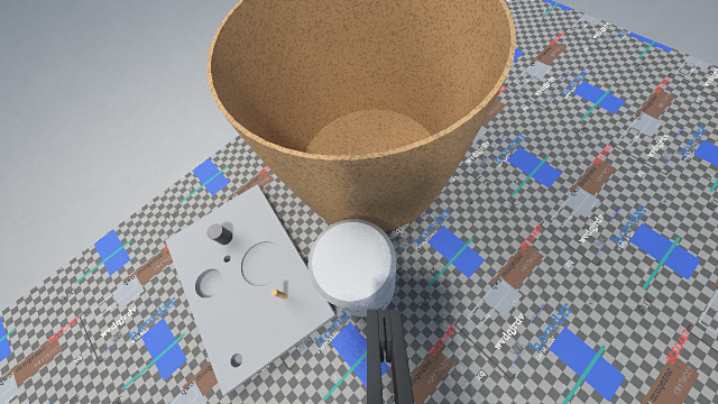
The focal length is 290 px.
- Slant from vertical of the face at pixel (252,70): 3 degrees
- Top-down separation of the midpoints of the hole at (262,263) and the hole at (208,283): 6.4 centimeters
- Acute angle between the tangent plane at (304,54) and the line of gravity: 5 degrees
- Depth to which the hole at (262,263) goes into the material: 0.4 centimeters
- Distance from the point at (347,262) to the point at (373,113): 27.1 centimeters
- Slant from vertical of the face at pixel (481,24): 2 degrees
